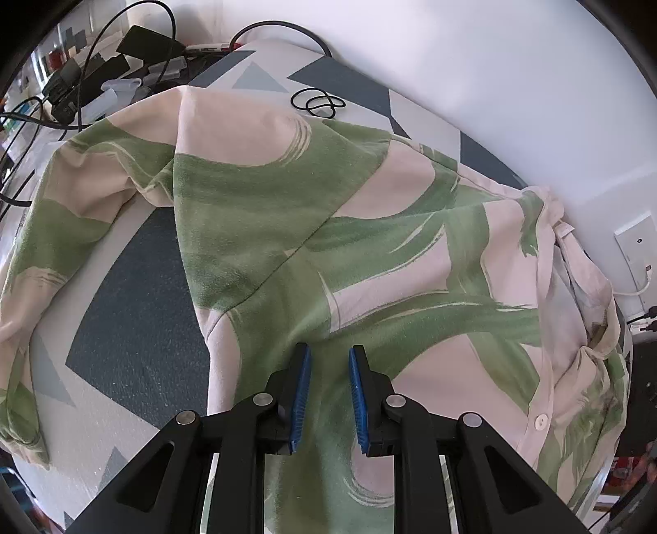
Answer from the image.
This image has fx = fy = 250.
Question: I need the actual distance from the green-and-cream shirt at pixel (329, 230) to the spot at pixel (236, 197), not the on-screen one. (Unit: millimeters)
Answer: 54

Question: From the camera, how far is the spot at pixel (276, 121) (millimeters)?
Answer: 128

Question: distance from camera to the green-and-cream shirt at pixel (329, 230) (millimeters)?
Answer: 138

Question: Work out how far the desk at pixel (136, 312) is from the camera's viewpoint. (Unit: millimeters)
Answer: 103

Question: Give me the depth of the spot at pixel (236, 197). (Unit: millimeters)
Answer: 120

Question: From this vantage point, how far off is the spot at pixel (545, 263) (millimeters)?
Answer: 167

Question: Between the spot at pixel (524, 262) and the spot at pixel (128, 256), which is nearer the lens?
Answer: spot at pixel (128, 256)

